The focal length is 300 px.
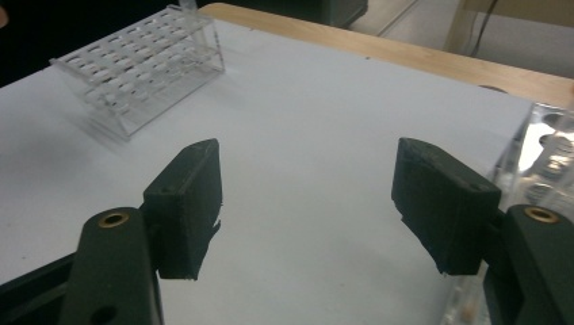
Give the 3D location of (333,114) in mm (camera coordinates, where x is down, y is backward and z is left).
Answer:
(-52, -318, -51)

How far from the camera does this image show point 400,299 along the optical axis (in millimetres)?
190

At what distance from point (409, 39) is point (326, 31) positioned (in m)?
1.562

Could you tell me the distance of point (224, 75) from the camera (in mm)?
387

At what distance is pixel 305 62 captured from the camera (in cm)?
39.3

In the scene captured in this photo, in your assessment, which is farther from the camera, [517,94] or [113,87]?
[517,94]

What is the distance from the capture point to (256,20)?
543mm

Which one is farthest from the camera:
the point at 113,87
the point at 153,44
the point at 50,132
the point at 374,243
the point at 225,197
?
the point at 50,132

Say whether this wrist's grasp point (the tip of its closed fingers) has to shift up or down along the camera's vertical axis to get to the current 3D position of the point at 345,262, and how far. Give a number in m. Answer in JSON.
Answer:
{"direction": "down", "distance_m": 0.065}

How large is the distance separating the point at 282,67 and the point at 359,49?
13.8 centimetres

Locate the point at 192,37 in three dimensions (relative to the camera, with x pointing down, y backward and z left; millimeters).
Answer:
(-146, -342, 109)

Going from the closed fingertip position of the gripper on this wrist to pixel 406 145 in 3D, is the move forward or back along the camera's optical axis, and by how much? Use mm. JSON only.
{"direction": "back", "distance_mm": 18}

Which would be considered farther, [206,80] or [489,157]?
[206,80]

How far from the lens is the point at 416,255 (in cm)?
20.8

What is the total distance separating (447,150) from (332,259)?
0.154 meters

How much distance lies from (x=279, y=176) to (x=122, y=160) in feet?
0.529

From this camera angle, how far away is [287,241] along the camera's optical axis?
0.731 ft

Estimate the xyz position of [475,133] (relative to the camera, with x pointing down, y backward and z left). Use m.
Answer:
(-0.028, -0.284, -0.184)

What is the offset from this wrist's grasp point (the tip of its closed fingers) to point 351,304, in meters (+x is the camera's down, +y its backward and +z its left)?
(0.085, -0.078, -0.033)

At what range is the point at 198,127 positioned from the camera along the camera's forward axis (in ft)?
1.049

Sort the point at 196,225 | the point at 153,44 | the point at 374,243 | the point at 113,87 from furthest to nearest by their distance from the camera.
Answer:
the point at 153,44, the point at 113,87, the point at 374,243, the point at 196,225

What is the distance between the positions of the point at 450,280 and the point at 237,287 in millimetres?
143

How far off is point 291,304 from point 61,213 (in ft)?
0.708

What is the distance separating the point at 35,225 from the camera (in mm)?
249

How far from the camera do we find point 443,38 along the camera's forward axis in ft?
5.828

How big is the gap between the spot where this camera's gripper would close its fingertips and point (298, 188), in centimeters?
14.4
